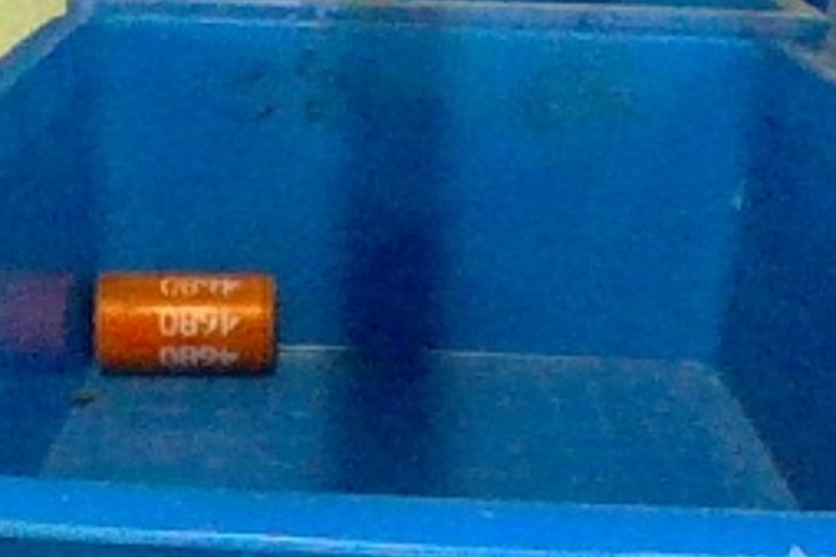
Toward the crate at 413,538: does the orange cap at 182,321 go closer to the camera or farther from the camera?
Closer.
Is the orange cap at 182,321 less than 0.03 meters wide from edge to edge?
Nope.
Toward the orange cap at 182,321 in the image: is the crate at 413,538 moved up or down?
Up.
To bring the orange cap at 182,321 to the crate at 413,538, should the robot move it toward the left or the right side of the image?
Right.
